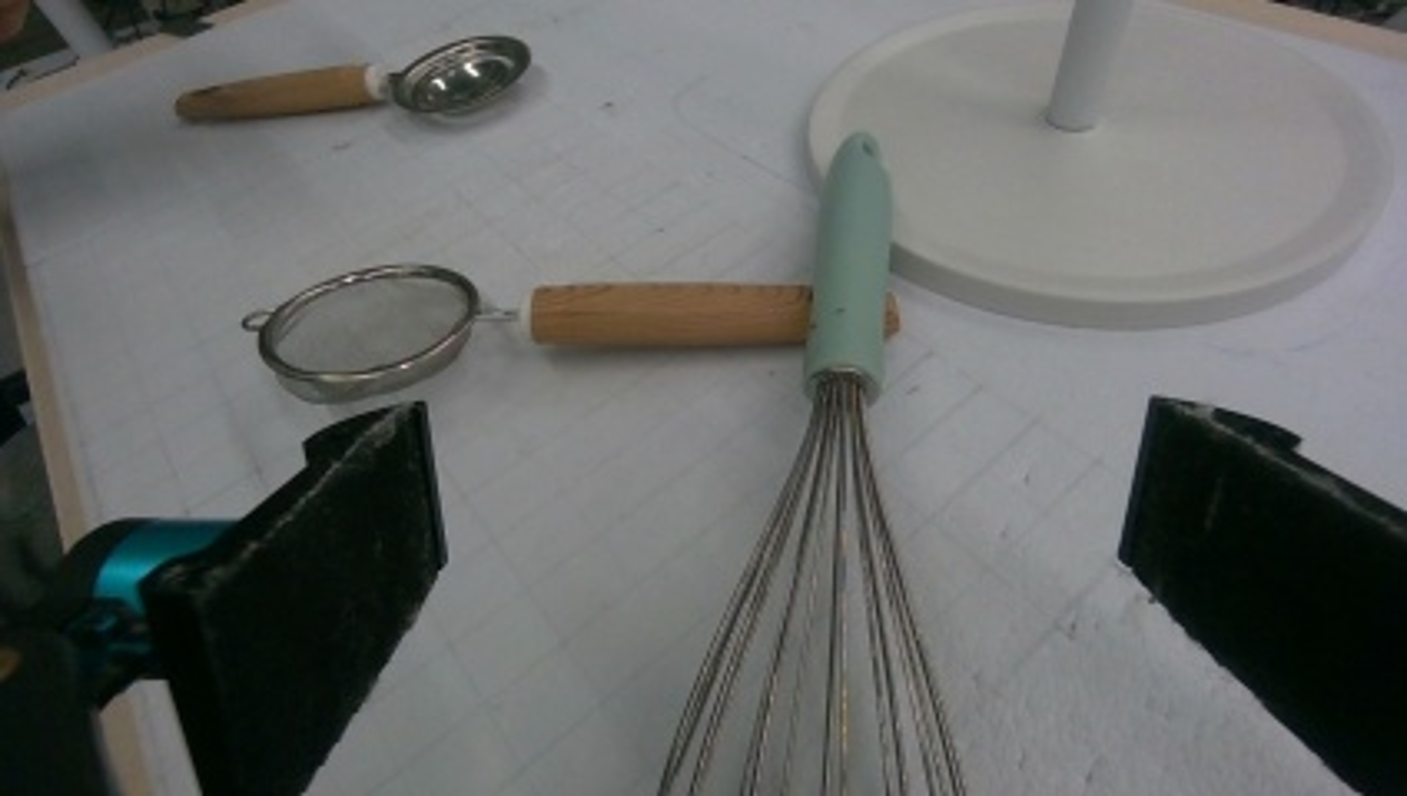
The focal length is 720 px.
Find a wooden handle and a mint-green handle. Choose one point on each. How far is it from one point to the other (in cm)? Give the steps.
Wooden handle: pixel (622, 313), depth ≈ 22.9 cm
Mint-green handle: pixel (857, 207), depth ≈ 23.2 cm
Difference in the image plane ≈ 8.3 cm
Depth difference = 23.2 - 22.9 = 0.3 cm
Distance = sqrt(difference in the image plane^2 + depth difference^2) = sqrt(8.3^2 + 0.3^2) = 8.3 cm
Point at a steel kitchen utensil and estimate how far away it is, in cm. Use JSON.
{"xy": [462, 74], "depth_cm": 37.4}
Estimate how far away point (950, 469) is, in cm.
20.6
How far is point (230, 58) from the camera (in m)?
0.45
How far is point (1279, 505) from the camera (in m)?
0.07
